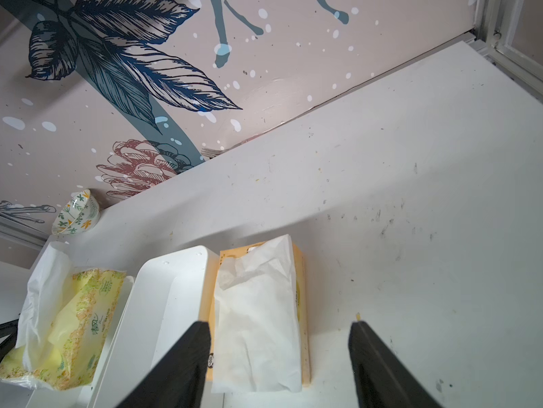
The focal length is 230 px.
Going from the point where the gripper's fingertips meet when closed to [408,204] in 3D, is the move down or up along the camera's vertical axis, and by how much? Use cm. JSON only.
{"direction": "up", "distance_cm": 4.9}

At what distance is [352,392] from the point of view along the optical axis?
0.200 meters

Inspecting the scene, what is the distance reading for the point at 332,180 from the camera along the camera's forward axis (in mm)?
326

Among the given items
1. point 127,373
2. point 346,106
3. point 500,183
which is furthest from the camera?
point 346,106

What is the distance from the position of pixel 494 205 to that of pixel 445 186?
4.4 centimetres

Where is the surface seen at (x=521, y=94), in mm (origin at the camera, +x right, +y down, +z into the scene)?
(294, -120, 259)

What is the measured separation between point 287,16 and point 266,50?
0.195 feet

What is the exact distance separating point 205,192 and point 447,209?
0.387m

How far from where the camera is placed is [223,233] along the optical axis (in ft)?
1.237

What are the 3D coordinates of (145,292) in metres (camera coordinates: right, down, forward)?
(-0.178, 0.117, 0.329)

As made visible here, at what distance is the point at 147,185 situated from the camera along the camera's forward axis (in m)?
0.619

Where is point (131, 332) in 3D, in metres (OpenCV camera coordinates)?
(-0.180, 0.154, 0.300)

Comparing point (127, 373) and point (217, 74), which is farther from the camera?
point (217, 74)

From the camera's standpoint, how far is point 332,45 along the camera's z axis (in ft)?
1.320

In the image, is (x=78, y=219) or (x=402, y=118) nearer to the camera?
(x=402, y=118)

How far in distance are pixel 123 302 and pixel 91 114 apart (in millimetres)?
373

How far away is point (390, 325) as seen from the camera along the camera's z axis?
0.211 meters

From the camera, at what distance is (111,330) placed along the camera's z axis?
328 mm

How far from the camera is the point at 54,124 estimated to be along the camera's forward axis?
0.494m

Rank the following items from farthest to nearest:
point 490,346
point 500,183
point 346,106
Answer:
point 346,106 > point 500,183 > point 490,346

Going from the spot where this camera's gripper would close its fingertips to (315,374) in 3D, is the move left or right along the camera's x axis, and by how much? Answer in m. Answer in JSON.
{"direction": "right", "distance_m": 0.040}

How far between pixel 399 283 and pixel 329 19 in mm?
394

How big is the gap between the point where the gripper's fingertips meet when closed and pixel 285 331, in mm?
109

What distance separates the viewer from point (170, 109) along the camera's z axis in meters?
0.482

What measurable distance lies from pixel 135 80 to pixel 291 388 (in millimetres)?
518

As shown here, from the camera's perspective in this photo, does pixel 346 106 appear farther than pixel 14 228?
No

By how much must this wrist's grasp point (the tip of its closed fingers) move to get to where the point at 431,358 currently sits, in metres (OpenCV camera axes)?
(0.130, 0.069, 0.092)
